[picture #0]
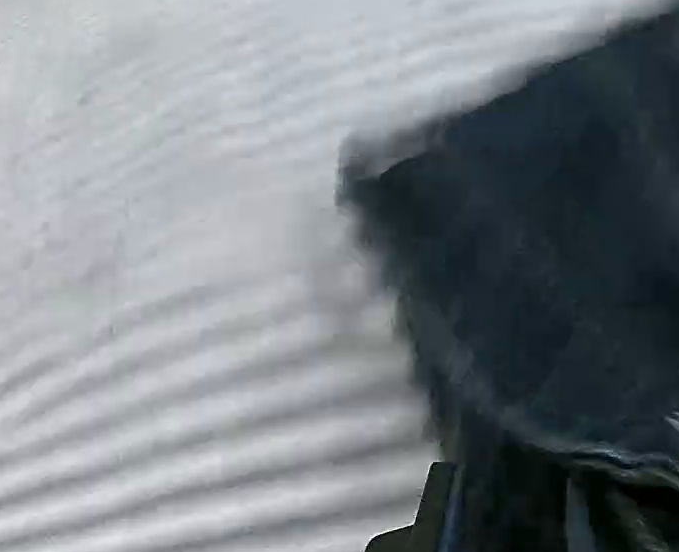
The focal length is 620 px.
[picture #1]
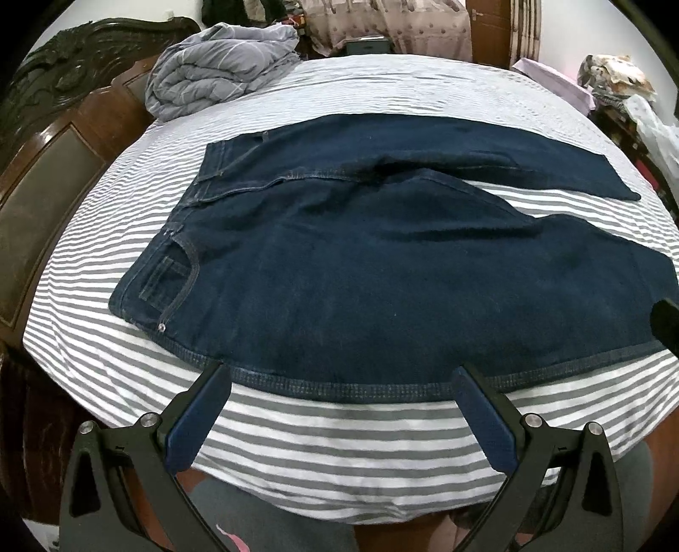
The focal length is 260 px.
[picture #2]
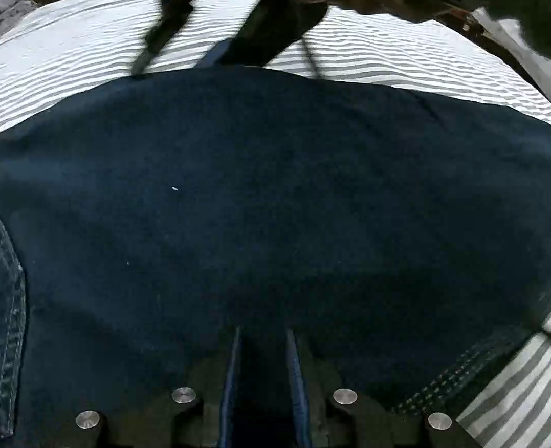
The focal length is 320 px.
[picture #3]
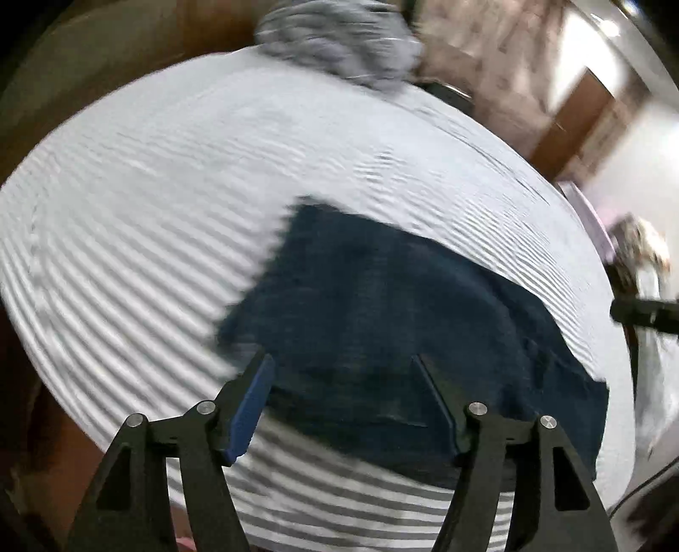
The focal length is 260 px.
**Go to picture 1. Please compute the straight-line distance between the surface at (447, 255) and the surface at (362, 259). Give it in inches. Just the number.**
3.1

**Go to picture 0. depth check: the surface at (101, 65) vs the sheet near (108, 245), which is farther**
surface at (101, 65)

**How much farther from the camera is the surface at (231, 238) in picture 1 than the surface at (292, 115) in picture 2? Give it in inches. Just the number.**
2.6

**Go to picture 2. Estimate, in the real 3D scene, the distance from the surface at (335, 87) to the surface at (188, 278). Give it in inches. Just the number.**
7.1

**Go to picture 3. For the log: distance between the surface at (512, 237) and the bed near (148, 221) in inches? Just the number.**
24.1

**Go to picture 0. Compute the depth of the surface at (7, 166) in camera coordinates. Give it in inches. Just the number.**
13.9

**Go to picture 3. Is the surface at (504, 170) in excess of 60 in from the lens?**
No

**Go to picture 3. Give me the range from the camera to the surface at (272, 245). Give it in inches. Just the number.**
10.1

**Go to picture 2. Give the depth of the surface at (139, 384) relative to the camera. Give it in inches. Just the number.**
3.9

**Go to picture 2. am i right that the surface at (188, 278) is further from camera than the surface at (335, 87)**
No

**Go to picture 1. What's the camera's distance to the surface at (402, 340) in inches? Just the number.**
7.8

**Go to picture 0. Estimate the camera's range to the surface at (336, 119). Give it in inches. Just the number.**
10.1

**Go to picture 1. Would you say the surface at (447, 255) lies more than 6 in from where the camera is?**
Yes

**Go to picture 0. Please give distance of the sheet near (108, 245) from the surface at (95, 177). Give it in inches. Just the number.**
2.0

